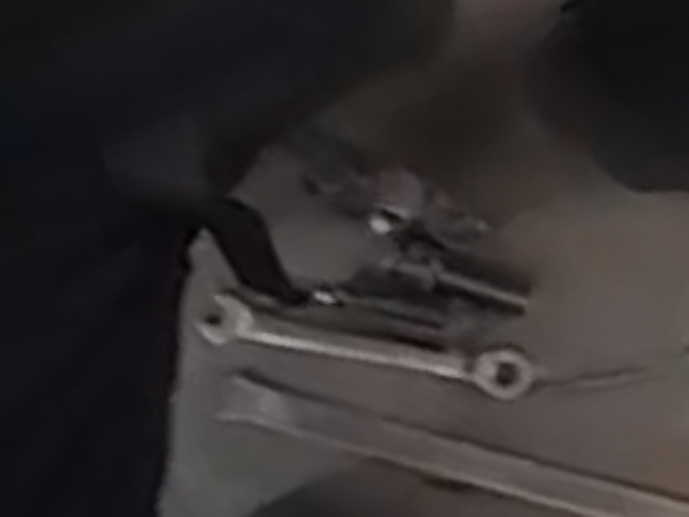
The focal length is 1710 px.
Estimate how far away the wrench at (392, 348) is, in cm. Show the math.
Edge pixels: (204, 314), (536, 378)
Actual span across the line of sight ~ 17.1 cm
Apparent span = sqrt((536 - 204)**2 + (378 - 314)**2) = 338 px
Depth = focal length * actual span / apparent span = 1710 * 17.1 / 338 = 86.5 cm
